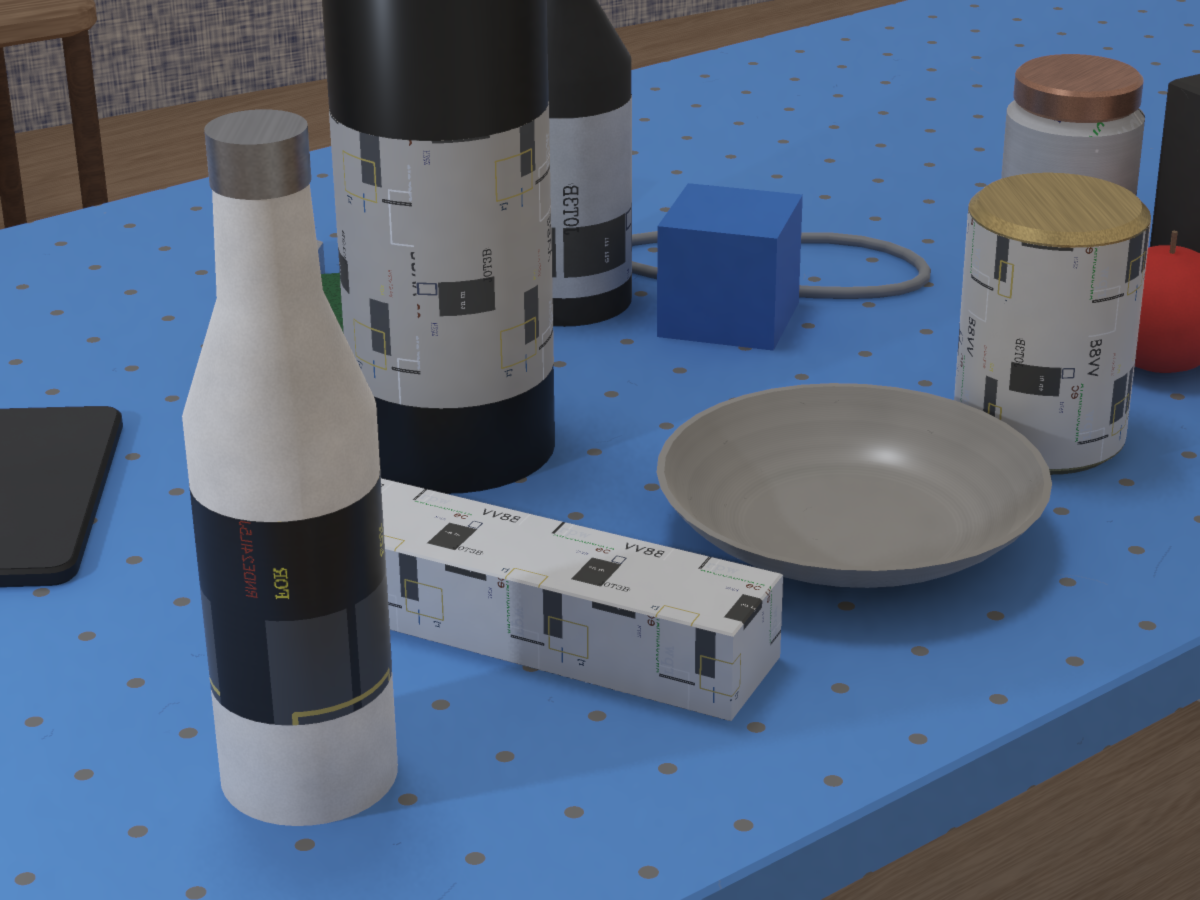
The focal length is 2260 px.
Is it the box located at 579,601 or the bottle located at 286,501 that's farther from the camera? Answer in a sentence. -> The box is farther.
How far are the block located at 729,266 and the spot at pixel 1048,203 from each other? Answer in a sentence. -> It comes to 17.4cm.
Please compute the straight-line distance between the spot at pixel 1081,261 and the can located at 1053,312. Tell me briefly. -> Approximately 2.4cm.
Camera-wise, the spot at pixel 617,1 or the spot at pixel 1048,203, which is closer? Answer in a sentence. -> Pretty sure it's the spot at pixel 1048,203.
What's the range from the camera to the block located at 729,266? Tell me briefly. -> 104.8cm.
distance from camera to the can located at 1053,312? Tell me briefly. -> 91.3cm or so.
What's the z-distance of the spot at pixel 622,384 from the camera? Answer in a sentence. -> I'd estimate 103.1cm.
